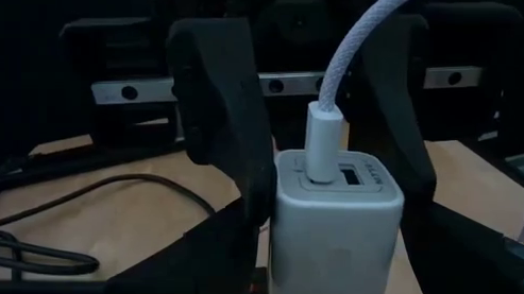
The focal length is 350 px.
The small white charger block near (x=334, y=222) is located 3cm from the end effector's fingertips.
